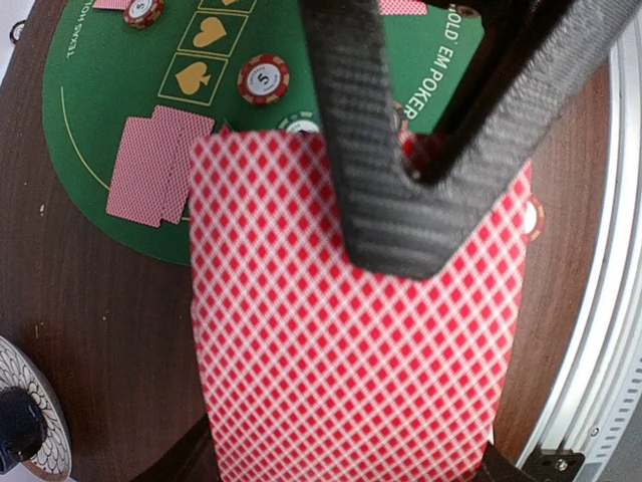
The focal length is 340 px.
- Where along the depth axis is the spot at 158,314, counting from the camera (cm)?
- 26.0 cm
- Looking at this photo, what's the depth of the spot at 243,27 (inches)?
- 9.2 in
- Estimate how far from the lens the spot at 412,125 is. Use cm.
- 22.9 cm
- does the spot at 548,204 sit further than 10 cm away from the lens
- yes
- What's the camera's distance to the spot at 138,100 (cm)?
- 24.5 cm
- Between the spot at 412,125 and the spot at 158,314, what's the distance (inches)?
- 10.0 in
